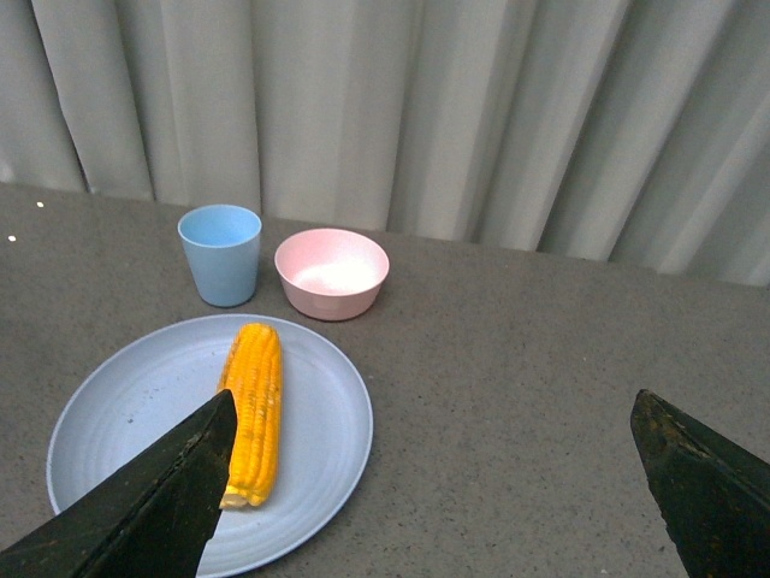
end effector lateral offset to the corn at (253, 373): Left 10.9 centimeters
fingertips to the corn at (253, 373) along approach axis: 21.0 centimeters
